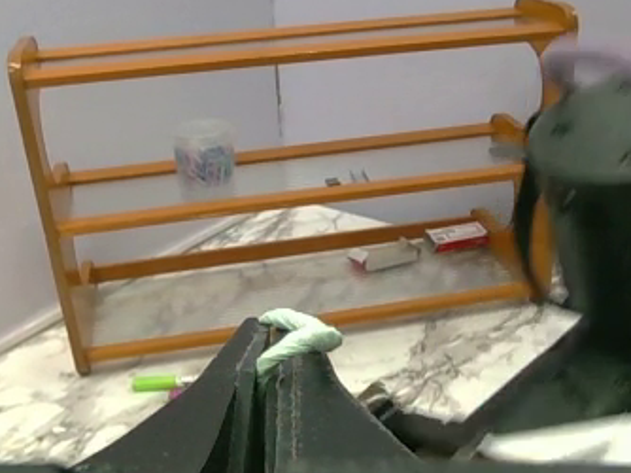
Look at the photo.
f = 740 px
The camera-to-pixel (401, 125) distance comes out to 98 cm.
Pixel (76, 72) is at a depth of 59 cm.
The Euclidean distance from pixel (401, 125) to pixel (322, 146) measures 21 cm.
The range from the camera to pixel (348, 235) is 91 cm.
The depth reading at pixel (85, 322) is 73 cm.
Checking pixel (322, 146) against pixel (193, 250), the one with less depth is pixel (322, 146).
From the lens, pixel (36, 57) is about 66 cm away.
